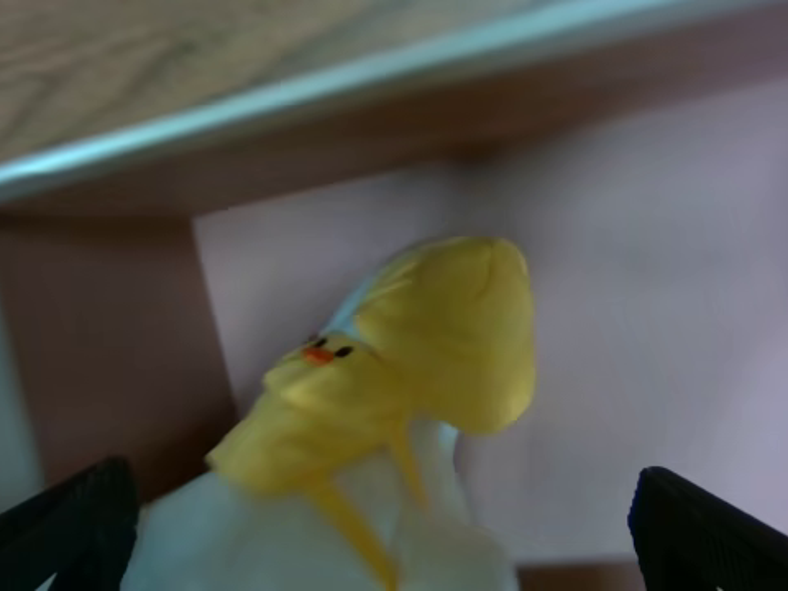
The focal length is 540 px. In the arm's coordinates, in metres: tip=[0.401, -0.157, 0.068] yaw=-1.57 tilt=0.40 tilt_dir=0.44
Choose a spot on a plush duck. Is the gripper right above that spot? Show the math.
Plush duck: pixel (325, 509)
Spot straight below the gripper: (394, 458)
Gap right in the image: about -0.011 m
Gap up in the image: about -0.007 m
Image right, in the arm's axes = (cos(yaw), sin(yaw)) = (cos(-1.57), sin(-1.57)) = (0.001, -1.000)
Image up, in the arm's axes = (-sin(yaw), cos(yaw)) = (1.000, 0.001)
Move = gap right * image right + gap up * image up = -0.011 * (0.001, -1.000) + (-0.007) * (1.000, 0.001) = (-0.007, 0.011) m
Goal = tip + move = (0.401, -0.157) + (-0.007, 0.011) = (0.394, -0.146) m
Distance to move = sqrt((-0.007)^2 + 0.011^2) = 0.013 m
Lined up (within 0.02 m)? 0.013 < 0.02, so yes
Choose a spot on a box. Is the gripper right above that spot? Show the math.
Box: pixel (657, 137)
Spot straight below the gripper: (394, 458)
Gap right in the image: about 0.063 m
Gap up in the image: about 0.073 m
Image right, in the arm's axes = (cos(yaw), sin(yaw)) = (cos(-1.57), sin(-1.57)) = (0.001, -1.000)
Image up, in the arm's axes = (-sin(yaw), cos(yaw)) = (1.000, 0.001)
Move = gap right * image right + gap up * image up = 0.063 * (0.001, -1.000) + 0.073 * (1.000, 0.001) = (0.073, -0.063) m
Goal = tip + move = (0.401, -0.157) + (0.073, -0.063) = (0.474, -0.220) m
Distance to move = sqrt(0.073^2 + (-0.063)^2) = 0.096 m
Lined up (within 0.02 m)? 0.096 >= 0.02, so no
